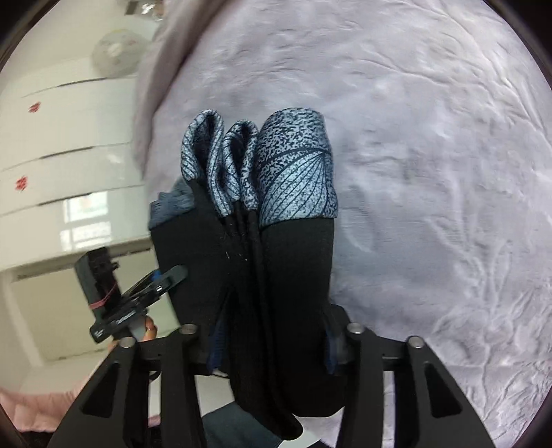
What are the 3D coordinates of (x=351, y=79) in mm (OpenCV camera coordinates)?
(53, -100, 103)

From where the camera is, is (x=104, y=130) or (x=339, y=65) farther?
(x=104, y=130)

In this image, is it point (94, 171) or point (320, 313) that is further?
point (94, 171)

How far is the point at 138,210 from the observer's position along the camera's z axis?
1.39m

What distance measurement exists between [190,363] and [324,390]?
2.96 inches

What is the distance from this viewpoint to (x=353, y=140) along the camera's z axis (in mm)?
110

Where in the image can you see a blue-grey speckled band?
[296, 172]

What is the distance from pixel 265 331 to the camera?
0.10 meters

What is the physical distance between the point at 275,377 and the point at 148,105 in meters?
0.56

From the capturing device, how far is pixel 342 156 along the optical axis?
4.62 inches

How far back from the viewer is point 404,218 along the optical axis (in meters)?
0.09

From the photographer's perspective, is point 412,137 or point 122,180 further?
point 122,180

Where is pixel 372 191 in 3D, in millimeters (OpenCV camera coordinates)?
(56, -23, 106)

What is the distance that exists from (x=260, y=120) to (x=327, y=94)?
0.07 meters

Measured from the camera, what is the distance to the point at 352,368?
0.199 feet

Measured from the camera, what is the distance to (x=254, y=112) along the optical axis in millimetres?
170

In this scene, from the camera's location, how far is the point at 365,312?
117mm

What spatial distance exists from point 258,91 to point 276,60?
0.03m
